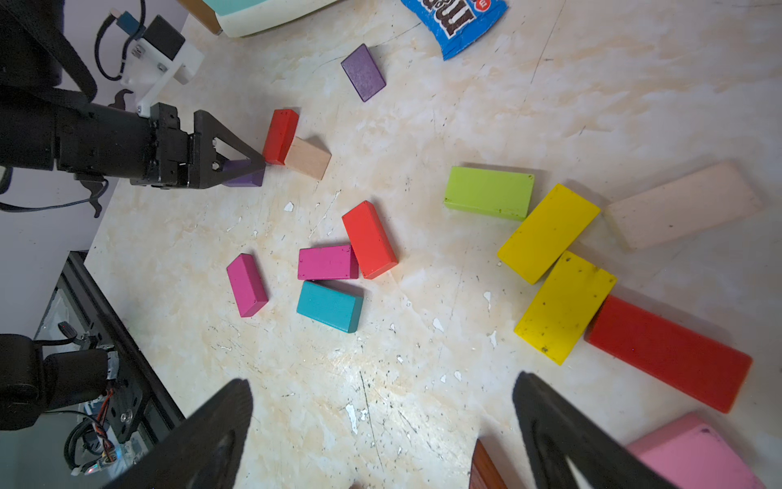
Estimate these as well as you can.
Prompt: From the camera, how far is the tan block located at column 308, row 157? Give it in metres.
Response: 0.290 metres

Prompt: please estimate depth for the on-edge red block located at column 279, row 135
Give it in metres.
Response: 0.318 metres

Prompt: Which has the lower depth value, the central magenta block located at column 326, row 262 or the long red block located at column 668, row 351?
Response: the long red block

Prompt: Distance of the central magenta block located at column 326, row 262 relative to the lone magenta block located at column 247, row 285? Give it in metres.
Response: 0.106 metres

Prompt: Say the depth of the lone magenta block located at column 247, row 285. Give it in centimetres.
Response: 29.7 centimetres

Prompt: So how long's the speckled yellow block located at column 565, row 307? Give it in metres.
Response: 0.060 metres

